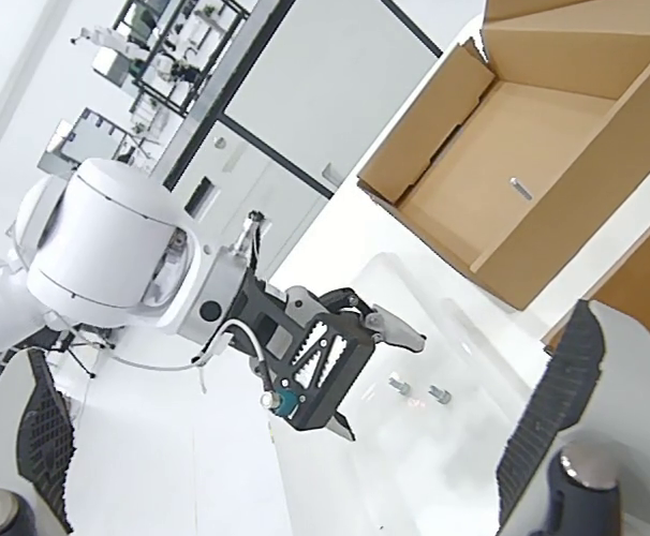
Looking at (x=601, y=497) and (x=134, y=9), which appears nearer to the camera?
(x=601, y=497)

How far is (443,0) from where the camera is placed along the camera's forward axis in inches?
114.25

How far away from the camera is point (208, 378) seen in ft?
8.971

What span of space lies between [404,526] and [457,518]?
5.6 centimetres

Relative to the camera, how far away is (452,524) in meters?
0.384

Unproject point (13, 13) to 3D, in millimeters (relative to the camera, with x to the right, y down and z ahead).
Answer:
(-2977, -2396, 4955)

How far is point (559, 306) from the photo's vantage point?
0.419 m

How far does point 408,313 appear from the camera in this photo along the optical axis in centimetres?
51.6

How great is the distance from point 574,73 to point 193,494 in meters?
2.236

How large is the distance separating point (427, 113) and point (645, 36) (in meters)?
0.297

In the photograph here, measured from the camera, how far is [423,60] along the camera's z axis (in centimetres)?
112.0

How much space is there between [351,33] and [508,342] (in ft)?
2.716

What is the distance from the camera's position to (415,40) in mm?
1097

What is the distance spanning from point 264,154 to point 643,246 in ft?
3.013

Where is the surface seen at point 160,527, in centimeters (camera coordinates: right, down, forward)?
(-79.8, 122.4, 227.5)

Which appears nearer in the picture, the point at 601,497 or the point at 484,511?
the point at 601,497

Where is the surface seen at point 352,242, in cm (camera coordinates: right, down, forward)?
(3.0, -3.3, 76.3)

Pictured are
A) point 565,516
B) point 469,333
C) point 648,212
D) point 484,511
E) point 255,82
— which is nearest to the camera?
point 565,516

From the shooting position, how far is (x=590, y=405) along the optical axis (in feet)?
0.251

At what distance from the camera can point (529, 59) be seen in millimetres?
587

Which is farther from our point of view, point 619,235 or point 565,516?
point 619,235

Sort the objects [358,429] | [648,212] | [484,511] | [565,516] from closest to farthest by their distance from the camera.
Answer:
[565,516] < [484,511] < [648,212] < [358,429]

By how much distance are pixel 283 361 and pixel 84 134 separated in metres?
4.505
